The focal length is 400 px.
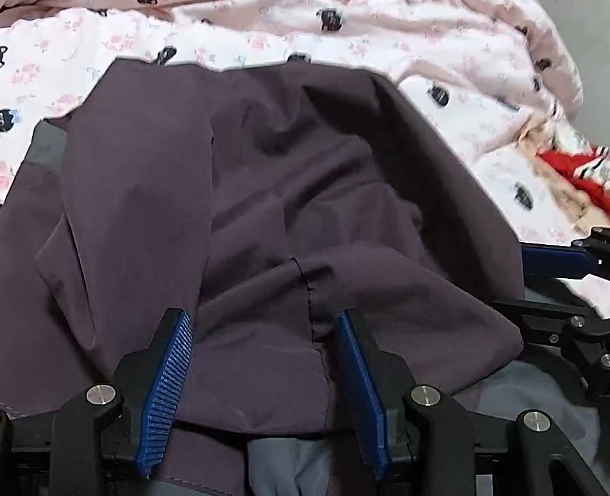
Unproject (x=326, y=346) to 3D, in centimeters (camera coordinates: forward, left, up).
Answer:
(12.6, -0.7, -3.2)

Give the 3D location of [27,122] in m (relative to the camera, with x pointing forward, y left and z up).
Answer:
(0.203, 0.180, 0.081)

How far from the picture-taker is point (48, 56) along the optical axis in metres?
0.259

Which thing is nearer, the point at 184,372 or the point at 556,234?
the point at 184,372

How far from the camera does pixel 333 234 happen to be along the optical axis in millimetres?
160

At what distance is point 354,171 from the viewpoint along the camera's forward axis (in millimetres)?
185

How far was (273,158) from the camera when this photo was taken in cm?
17.2

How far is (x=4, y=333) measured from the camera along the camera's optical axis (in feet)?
0.317

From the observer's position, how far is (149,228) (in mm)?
117

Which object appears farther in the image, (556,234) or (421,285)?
(556,234)

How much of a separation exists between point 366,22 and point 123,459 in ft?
1.487

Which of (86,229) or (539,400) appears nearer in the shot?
(86,229)

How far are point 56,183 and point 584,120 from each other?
5.683ft

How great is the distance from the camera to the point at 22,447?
5.7 centimetres

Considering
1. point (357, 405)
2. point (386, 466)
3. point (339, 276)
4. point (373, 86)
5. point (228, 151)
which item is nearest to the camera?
point (386, 466)

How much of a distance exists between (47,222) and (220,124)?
8.3cm

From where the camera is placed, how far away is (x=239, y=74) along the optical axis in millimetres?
185

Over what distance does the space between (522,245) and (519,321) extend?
64 millimetres

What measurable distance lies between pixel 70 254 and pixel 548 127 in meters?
0.590

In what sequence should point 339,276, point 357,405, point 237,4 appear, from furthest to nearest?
point 237,4, point 339,276, point 357,405

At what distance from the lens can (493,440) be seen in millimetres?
70

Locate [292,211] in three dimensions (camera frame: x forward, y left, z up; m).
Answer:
(0.160, 0.005, 0.015)

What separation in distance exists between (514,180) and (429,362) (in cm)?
31.1
